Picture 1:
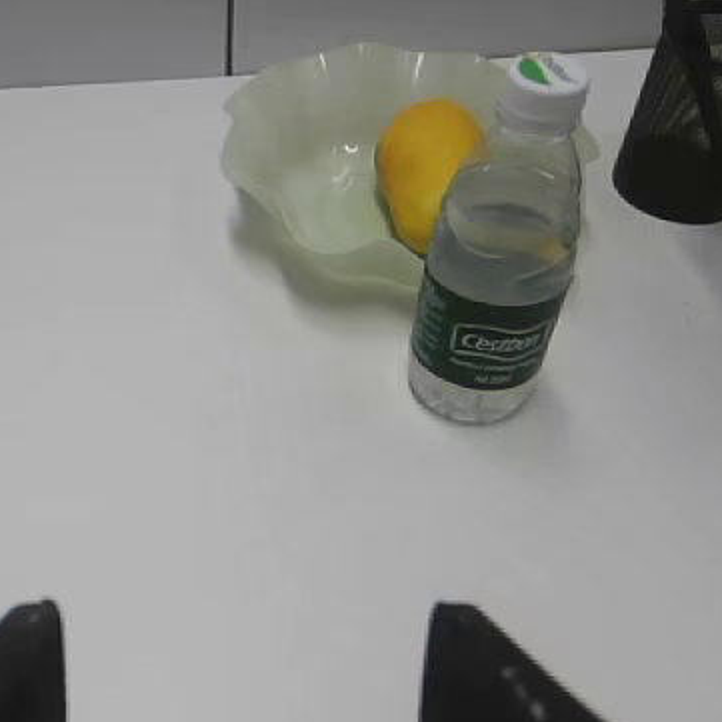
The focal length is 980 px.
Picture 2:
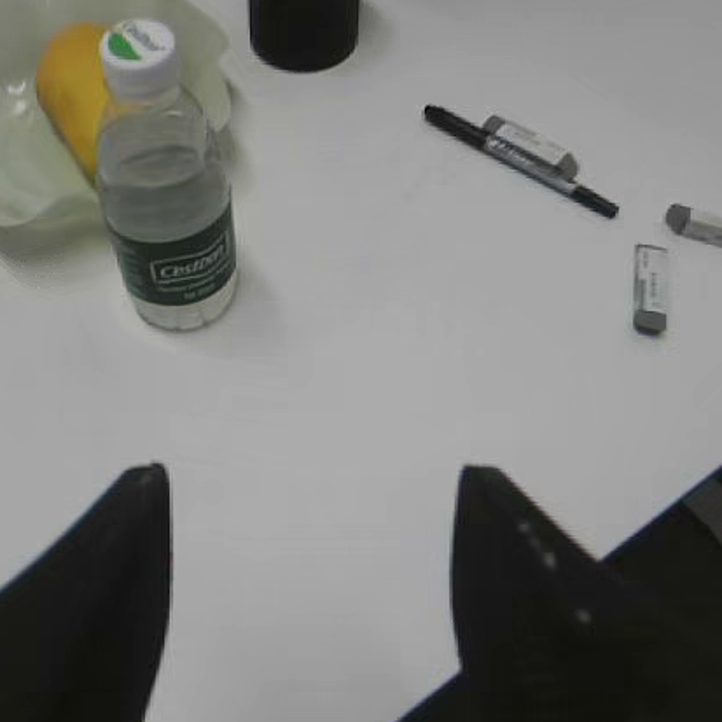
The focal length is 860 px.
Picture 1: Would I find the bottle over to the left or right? Right.
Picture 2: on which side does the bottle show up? Left.
